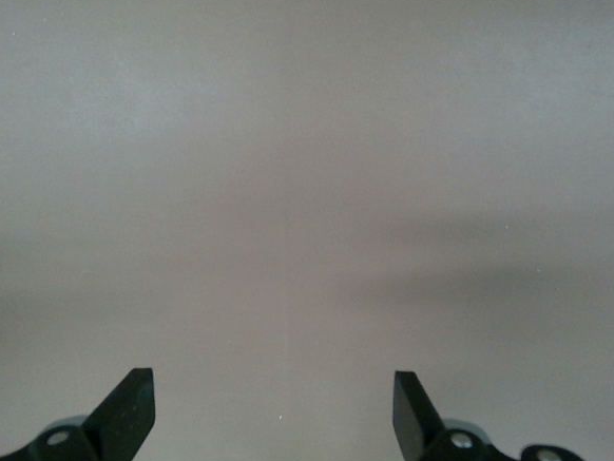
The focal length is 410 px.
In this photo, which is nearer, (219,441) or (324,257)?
(324,257)

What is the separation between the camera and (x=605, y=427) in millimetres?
617

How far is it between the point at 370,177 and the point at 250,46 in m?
0.22

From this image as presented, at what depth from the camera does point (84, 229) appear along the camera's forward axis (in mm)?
551

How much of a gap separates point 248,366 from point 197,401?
0.320 feet

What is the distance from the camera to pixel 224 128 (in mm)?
523

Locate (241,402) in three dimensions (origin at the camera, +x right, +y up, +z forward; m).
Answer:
(-0.099, -0.257, 0.608)

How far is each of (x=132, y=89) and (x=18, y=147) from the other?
0.17 m

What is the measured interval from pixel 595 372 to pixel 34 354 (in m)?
0.83

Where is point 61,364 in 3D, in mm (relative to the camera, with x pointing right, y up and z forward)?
(-362, -198, 594)

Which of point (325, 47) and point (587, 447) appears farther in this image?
point (587, 447)

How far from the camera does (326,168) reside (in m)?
0.54

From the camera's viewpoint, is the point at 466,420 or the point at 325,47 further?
the point at 466,420

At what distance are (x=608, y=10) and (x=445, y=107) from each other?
8.72 inches

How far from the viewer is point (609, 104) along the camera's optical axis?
0.52 m

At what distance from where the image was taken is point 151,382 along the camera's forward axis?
15.5 centimetres

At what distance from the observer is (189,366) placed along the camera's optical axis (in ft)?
1.95

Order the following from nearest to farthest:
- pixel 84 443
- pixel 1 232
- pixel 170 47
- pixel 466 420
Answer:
1. pixel 84 443
2. pixel 170 47
3. pixel 1 232
4. pixel 466 420

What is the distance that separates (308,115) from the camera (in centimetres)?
52.1

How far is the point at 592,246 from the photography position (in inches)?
21.97

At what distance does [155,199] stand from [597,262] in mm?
611

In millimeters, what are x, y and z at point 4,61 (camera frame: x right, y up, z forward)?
(-379, 212, 505)

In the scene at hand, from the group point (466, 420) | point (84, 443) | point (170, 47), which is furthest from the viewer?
point (466, 420)
